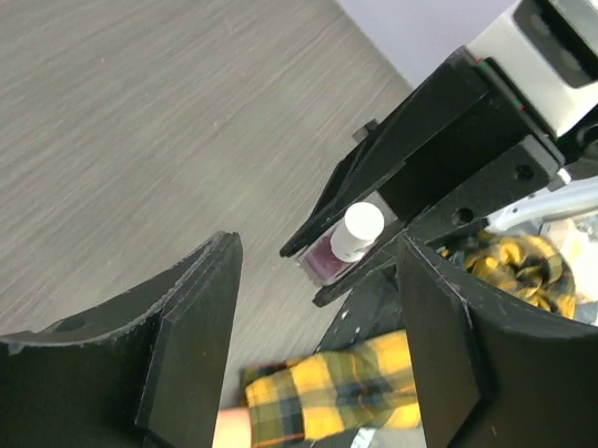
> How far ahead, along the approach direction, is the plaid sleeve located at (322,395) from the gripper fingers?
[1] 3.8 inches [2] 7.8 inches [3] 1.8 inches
3
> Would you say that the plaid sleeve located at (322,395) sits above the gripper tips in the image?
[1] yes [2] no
2
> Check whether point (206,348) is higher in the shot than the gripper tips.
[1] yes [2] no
2
